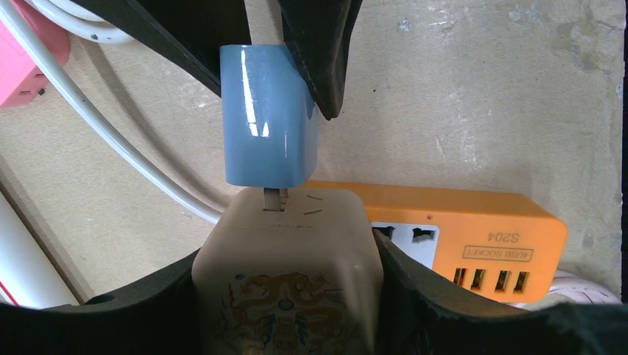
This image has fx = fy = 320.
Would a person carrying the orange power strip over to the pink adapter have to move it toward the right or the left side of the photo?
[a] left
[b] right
a
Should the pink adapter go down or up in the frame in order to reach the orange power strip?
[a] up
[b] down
b
